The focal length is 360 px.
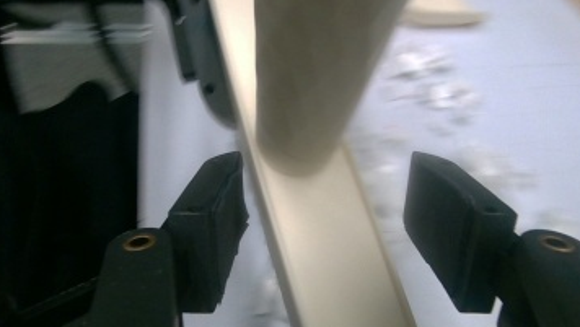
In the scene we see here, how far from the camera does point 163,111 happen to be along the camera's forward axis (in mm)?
259

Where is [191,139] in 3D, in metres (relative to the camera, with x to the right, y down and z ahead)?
(-0.069, -0.017, 0.249)

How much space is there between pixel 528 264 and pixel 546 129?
0.988 feet

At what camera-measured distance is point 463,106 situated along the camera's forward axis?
0.992 feet

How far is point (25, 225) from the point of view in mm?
217

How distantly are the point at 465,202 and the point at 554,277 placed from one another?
0.022 meters

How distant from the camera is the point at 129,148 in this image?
290 millimetres

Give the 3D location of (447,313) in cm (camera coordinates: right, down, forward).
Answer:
(9.2, 8.8, 20.2)

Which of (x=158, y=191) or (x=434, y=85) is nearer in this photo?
(x=158, y=191)

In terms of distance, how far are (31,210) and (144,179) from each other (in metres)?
0.073

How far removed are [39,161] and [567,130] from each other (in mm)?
427

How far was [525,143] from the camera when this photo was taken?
0.287m

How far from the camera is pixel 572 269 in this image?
0.194 feet

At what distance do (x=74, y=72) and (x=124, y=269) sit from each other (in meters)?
1.288

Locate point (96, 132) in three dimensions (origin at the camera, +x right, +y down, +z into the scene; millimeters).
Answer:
(-161, -26, 298)

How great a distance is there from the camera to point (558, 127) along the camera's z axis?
303mm

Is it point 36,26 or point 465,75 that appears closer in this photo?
point 465,75

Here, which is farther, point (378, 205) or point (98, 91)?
point (98, 91)

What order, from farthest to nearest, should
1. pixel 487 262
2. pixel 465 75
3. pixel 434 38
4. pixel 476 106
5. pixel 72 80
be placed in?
pixel 72 80 → pixel 434 38 → pixel 465 75 → pixel 476 106 → pixel 487 262

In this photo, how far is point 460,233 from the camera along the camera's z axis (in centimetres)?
7.7

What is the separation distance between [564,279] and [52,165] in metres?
0.313

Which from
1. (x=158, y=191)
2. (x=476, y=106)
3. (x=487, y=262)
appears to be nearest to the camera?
(x=487, y=262)

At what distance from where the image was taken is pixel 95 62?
1160 mm
